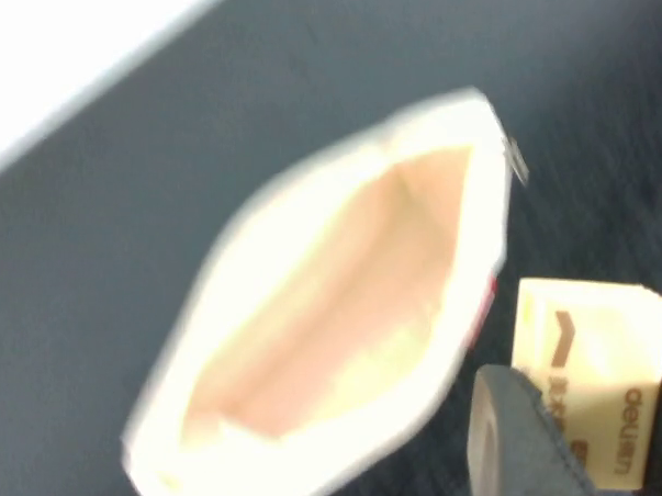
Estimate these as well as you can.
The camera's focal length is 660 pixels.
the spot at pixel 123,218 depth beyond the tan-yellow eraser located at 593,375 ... 10.7 inches.
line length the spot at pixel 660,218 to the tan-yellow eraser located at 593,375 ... 12.9 inches.
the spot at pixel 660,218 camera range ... 15.4 inches.
